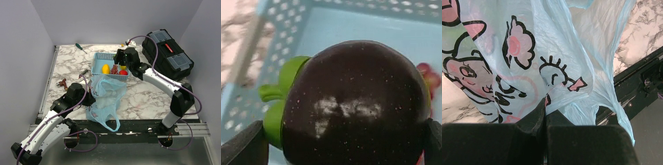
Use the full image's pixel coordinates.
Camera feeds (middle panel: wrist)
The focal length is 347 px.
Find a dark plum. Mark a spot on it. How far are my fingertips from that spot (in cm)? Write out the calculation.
Where the fingertips would meet: pixel (348, 130), depth ~ 14.9 cm
Dark plum: pixel (354, 104), depth ~ 12.6 cm
Ahead = object depth - fingertip depth = 12.6 - 14.9 = -2.3 cm
Right of the fingertips ~ 0.3 cm
Down from the fingertips ~ -1.2 cm
Distance = sqrt(ahead**2 + right**2 + down**2) = sqrt((-2.3)**2 + 0.3**2 + (-1.2)**2) = 2.6 cm
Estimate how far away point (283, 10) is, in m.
0.402
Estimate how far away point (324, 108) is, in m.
0.127
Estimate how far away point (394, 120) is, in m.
0.128
